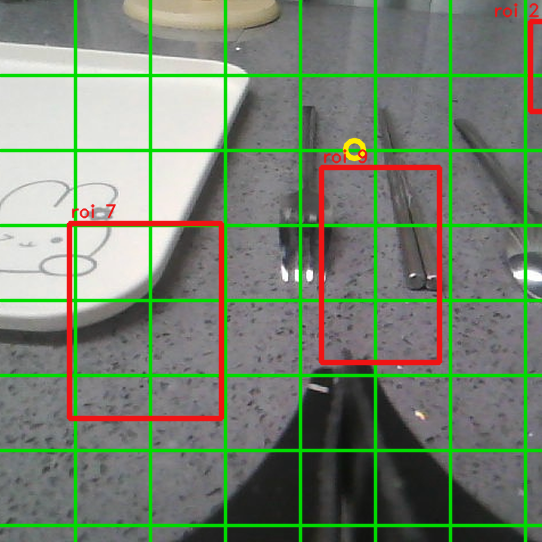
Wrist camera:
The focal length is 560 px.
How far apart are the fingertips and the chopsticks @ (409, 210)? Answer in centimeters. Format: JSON {"value_cm": 16.0}
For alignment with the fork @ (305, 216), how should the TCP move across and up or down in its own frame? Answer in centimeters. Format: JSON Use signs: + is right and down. {"right_cm": -1.7, "down_cm": -0.2}
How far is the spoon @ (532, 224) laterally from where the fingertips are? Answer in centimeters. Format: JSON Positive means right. {"right_cm": 8.8}
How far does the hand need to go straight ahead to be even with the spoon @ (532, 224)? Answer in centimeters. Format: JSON {"value_cm": 15.4}
